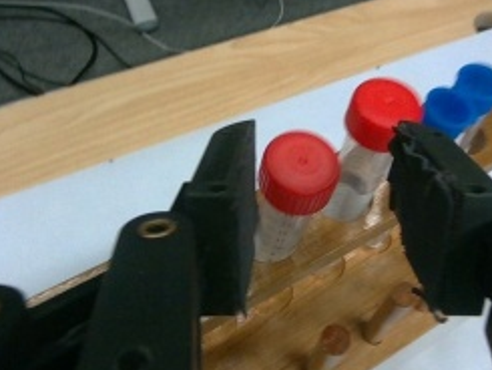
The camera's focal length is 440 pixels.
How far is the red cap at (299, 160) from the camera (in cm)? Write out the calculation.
True size ≈ 2.0 cm
Edge pixels: (299, 131), (299, 214)
Size in pixels = 214 − 131 = 83 px
Depth = focal length × true size / size in pixels = 440 × 2.0 / 83 = 10.6 cm
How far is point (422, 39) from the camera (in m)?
0.382
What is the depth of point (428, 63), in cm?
33.4
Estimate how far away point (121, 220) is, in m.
0.240
